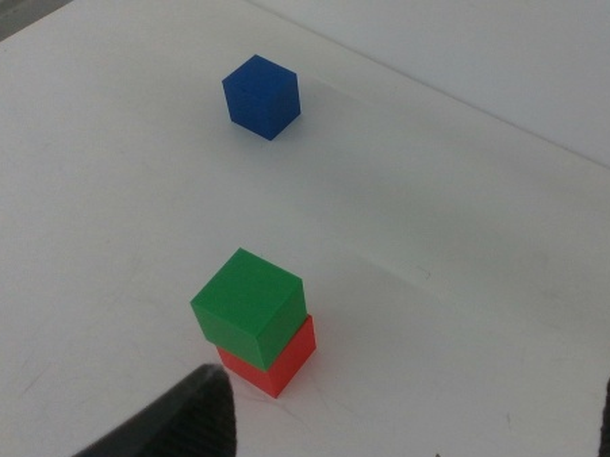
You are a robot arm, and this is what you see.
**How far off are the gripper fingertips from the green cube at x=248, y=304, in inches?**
Around 11.1 inches to the green cube at x=248, y=304.

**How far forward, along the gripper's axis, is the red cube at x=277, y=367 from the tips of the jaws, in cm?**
About 27.0 centimetres along the axis.

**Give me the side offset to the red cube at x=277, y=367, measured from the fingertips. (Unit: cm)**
8.3 centimetres to the left.

